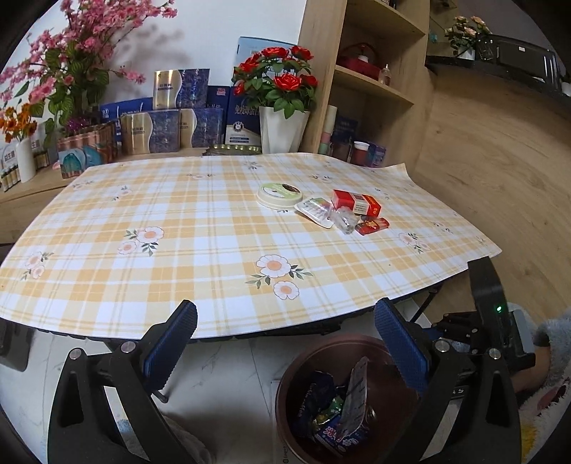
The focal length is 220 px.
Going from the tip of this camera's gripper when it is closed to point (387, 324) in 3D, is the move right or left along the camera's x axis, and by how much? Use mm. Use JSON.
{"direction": "right", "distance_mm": 51}

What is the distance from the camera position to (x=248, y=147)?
2.719 feet

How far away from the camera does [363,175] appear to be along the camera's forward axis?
65.6cm

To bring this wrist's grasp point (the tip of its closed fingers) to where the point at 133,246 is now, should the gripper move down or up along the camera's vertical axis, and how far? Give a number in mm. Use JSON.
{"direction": "up", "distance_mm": 24}

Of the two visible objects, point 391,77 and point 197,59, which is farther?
point 391,77

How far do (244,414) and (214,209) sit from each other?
0.55 metres

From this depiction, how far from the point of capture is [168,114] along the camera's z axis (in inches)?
24.33

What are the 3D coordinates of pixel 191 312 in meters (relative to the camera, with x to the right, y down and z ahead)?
(-0.048, 0.039, 0.103)

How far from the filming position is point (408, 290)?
252 millimetres

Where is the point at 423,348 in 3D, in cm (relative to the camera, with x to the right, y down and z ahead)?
(5.3, 4.2, 6.3)

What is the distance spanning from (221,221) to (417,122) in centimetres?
92.1

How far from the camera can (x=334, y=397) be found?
37.4 cm

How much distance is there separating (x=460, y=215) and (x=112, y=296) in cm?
101.3

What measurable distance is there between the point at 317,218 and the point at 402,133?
762 mm

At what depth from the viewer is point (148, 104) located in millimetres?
645

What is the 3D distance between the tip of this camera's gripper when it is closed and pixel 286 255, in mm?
143

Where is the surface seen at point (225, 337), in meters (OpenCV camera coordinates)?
(-0.051, 0.086, 0.171)

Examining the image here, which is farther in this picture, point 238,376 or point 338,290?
point 238,376

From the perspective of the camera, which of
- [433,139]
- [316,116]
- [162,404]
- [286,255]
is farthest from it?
[433,139]

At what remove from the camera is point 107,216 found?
271 millimetres

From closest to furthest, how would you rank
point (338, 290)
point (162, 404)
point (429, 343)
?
point (429, 343)
point (338, 290)
point (162, 404)

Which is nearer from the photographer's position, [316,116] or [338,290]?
[338,290]

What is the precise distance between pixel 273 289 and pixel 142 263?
6.06 inches

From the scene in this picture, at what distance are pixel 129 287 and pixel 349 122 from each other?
3.611 feet

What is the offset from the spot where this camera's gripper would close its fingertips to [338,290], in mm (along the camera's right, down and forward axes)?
(61, 25, 106)

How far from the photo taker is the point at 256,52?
66.1 cm

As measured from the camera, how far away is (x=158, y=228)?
274 millimetres
